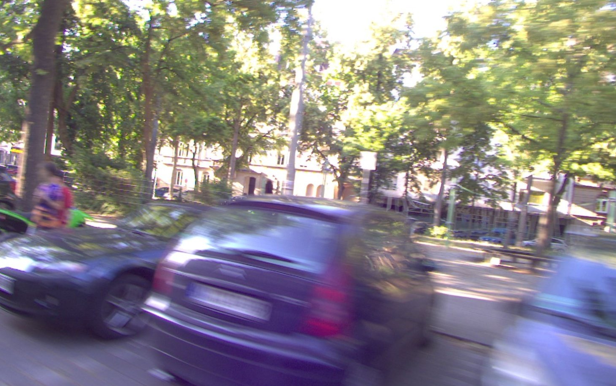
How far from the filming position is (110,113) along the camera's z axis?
20165 millimetres

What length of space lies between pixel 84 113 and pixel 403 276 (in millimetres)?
25471

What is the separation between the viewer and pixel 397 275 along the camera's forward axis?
131 inches

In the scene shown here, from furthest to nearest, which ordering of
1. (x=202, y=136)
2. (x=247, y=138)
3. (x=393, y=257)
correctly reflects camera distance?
(x=247, y=138) > (x=202, y=136) > (x=393, y=257)

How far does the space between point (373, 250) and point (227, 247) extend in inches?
41.0

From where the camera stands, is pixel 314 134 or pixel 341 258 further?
pixel 314 134

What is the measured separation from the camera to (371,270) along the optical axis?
2897mm

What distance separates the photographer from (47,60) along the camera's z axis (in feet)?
28.9

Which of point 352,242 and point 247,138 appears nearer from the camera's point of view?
point 352,242

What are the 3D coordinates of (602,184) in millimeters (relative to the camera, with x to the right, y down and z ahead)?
(26686, -734, 38142)

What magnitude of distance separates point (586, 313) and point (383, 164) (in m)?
20.1

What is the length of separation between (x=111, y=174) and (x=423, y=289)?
14168 millimetres

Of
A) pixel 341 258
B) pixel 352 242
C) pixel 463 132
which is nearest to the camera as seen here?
pixel 341 258

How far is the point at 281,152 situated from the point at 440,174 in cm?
2047

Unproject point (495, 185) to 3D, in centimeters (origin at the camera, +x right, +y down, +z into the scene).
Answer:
(1683, -66, 3759)

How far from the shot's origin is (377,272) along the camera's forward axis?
294 centimetres

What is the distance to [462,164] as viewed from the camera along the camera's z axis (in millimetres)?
37150

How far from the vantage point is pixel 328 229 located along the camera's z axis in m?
2.81

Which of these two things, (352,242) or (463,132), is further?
(463,132)

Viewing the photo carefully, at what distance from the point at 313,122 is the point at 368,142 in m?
10.3

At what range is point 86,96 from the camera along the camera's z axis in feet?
79.0

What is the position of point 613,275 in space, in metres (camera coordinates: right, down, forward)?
(2.12, 0.55, 2.90)

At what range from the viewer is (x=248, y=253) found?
291cm
